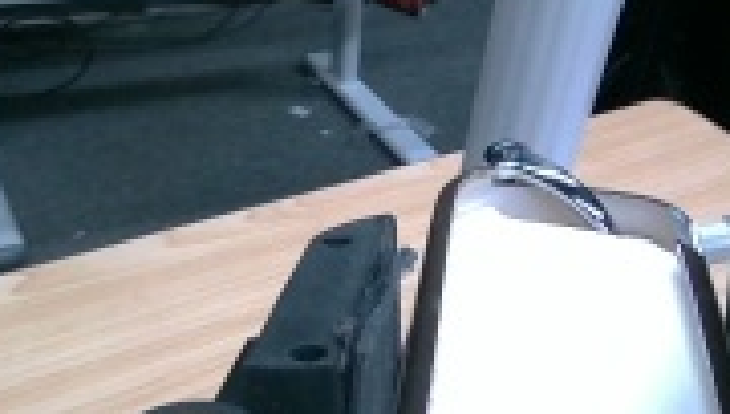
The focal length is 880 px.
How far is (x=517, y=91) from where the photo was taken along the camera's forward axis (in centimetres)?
13.6

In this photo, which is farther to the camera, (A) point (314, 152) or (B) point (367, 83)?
(B) point (367, 83)

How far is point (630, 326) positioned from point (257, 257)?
37.5cm

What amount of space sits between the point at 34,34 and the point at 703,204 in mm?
1701

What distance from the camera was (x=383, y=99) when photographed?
186.2 cm

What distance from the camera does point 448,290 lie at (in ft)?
0.31

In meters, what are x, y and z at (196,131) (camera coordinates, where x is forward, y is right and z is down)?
(1.685, -0.303, -0.137)

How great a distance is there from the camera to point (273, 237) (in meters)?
0.47

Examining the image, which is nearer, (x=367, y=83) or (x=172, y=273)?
(x=172, y=273)

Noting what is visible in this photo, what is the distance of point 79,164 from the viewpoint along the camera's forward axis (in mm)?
1567

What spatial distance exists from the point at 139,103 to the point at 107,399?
4.697 ft

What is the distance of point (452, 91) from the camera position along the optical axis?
6.325ft

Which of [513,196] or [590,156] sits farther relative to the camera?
[590,156]

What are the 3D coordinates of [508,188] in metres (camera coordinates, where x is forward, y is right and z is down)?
(0.102, 0.017, -0.002)

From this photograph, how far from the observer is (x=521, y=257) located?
0.10m

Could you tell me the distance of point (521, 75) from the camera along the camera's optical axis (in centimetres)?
13.5

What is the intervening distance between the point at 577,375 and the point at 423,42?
207.1 centimetres

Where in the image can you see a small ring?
[541, 176]
